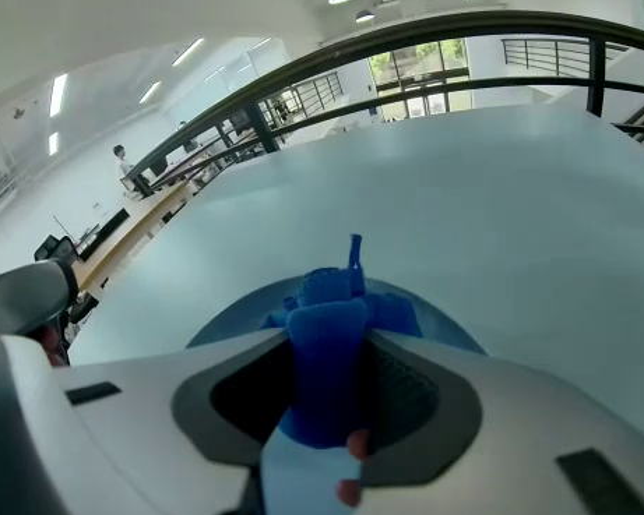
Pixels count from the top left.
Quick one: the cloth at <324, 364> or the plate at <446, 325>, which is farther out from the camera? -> the plate
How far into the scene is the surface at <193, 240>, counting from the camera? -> about 40.2 centimetres
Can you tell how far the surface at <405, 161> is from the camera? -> about 32.4 centimetres
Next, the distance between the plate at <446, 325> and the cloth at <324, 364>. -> about 8.4 centimetres
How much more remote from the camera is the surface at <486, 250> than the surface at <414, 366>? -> about 10.0 centimetres
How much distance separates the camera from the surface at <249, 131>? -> about 299.9 centimetres
